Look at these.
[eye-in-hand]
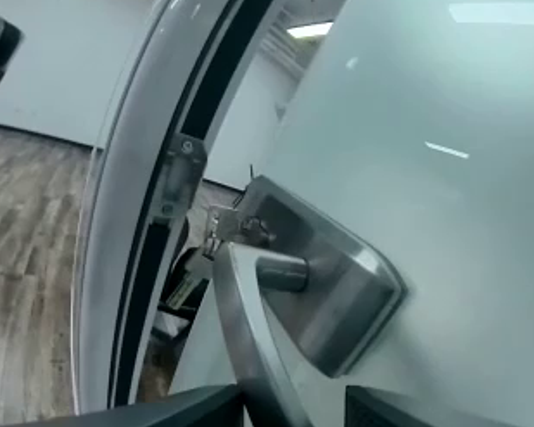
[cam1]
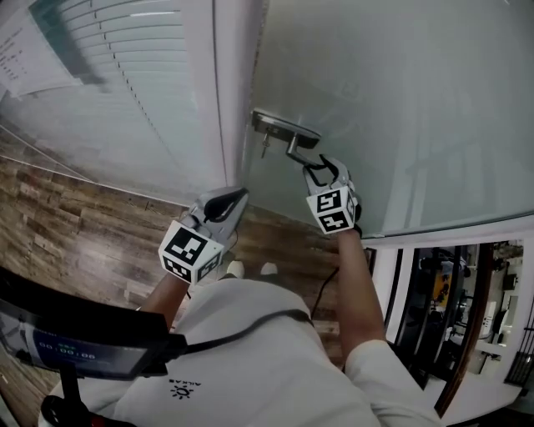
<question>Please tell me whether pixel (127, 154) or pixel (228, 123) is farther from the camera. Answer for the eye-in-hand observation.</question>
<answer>Pixel (228, 123).</answer>
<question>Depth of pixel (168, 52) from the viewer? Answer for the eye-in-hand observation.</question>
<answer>6.8 inches.</answer>
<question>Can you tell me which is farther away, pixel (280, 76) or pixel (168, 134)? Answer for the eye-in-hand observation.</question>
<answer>Pixel (280, 76).</answer>
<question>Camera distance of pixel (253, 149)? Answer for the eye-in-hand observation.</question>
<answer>204.6 inches.</answer>
